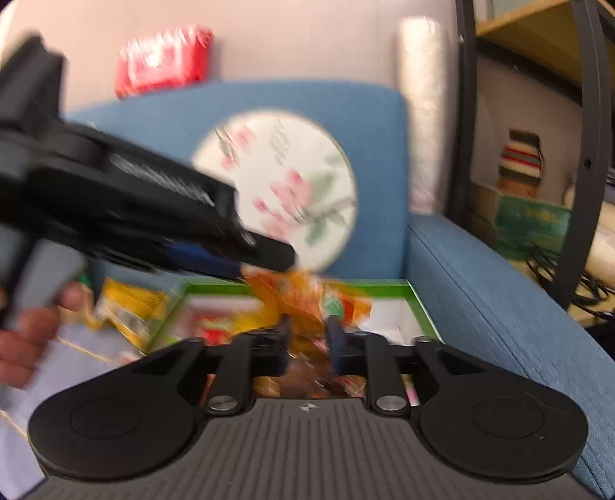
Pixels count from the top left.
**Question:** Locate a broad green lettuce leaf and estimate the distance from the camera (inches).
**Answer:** I can't answer that: there isn't a broad green lettuce leaf in the photo.

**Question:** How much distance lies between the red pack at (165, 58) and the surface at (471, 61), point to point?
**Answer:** roughly 18.7 inches

